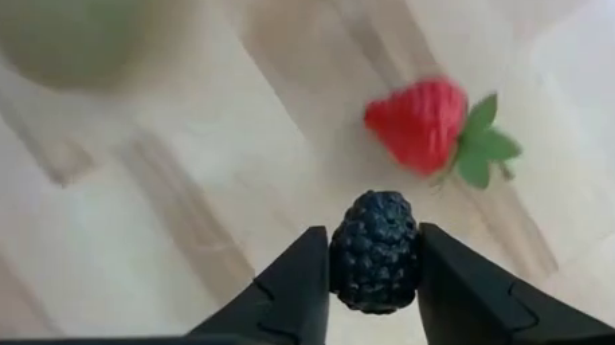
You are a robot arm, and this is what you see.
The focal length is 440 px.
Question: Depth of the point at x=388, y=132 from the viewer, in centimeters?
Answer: 14.7 cm

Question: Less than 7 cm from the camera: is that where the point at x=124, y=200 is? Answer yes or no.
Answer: No

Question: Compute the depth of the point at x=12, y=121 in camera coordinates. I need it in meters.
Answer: 0.170 m

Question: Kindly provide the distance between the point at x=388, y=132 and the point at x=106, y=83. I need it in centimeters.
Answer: 10.6 cm

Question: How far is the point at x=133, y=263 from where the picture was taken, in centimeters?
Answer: 17.2 cm

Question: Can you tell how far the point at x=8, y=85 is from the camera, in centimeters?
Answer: 16.9 cm

